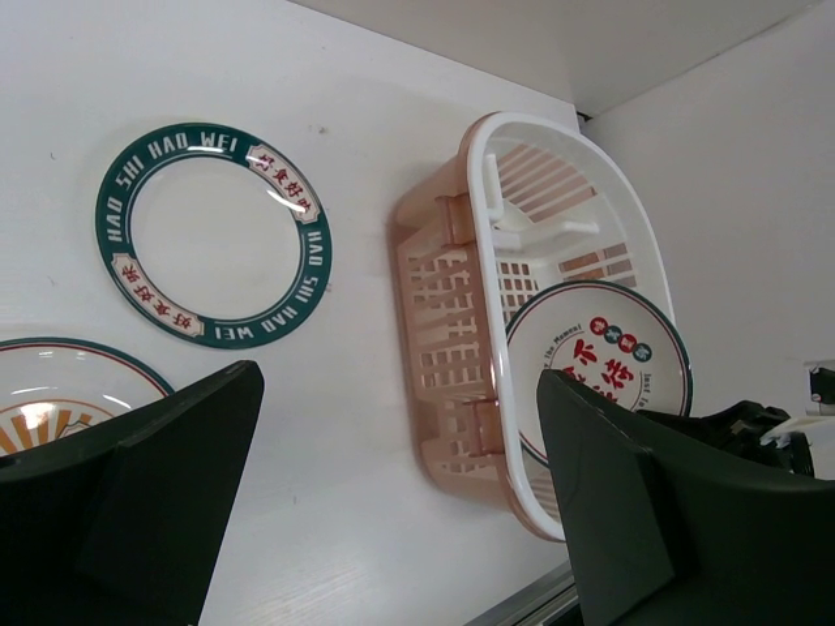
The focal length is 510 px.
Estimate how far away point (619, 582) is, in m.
0.089
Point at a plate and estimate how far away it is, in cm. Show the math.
Pixel: (213, 234)
Edge pixels: (126, 149), (300, 323)
Size in pixels = √((300 − 126)² + (323 − 149)²) = 246 px
Real size ≈ 20.0 cm
Depth = focal length × real size / size in pixels = 510 × 20.0 / 246 = 41.5 cm
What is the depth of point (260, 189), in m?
0.487
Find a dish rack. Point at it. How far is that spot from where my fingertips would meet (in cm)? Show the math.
Where the fingertips would meet: pixel (396, 375), depth ≈ 14.9 cm
Dish rack: pixel (529, 211), depth ≈ 67.6 cm
Forward = object depth − fingertip depth = 67.6 − 14.9 = 52.7 cm
Right of the fingertips ≈ 15.3 cm
Down from the fingertips ≈ -15.6 cm
Total distance = √(forward² + right² + down²) = √(52.7² + 15.3² + (-15.6)²) = 57.1 cm
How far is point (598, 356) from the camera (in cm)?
50.1
